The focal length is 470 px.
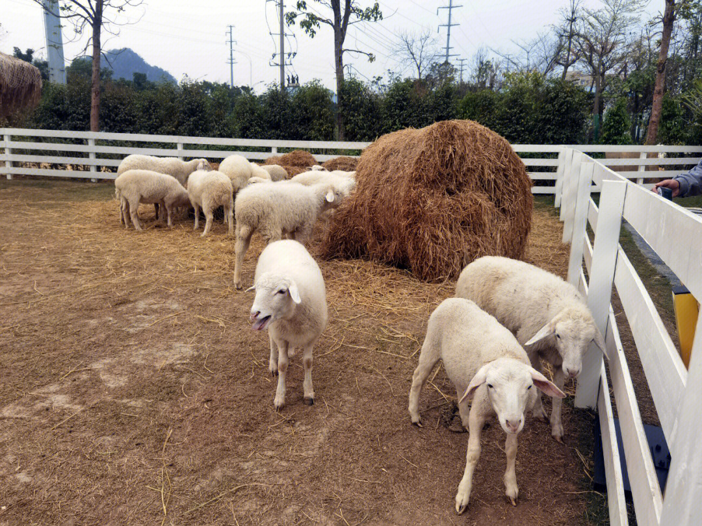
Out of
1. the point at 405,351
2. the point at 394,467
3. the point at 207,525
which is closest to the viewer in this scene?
the point at 207,525

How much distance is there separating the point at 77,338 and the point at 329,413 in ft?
8.53

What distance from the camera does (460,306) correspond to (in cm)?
325

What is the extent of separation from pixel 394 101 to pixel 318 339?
1440 centimetres

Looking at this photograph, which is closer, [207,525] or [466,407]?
[207,525]

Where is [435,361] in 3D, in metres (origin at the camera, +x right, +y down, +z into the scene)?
(0.58, 0.68, 3.27)

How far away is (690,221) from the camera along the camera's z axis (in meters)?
1.58

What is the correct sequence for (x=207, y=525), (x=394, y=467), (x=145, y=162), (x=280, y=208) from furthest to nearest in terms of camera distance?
1. (x=145, y=162)
2. (x=280, y=208)
3. (x=394, y=467)
4. (x=207, y=525)

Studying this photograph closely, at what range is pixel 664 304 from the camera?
514 centimetres

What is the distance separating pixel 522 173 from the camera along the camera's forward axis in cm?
664

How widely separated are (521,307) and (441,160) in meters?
3.24

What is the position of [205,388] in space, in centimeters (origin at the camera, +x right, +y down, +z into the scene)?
(-113, 97, 367)

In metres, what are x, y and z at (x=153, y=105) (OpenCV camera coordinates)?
(-7.38, -5.90, 17.73)

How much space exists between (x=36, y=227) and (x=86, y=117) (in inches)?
444

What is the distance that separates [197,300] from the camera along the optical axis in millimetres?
5441

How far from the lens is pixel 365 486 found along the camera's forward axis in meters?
2.71

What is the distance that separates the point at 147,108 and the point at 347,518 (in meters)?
18.6

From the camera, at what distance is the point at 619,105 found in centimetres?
1595

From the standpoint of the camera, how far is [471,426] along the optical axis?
2650 millimetres

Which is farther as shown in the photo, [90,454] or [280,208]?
[280,208]

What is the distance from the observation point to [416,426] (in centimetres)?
327

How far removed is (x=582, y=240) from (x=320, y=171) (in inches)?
199

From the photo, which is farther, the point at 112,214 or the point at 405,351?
the point at 112,214
